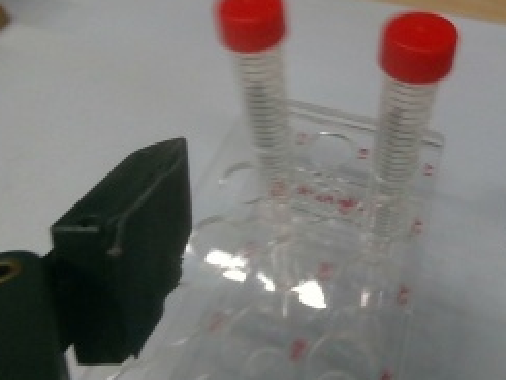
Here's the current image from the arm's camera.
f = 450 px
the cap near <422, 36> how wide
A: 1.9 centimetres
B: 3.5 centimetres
A
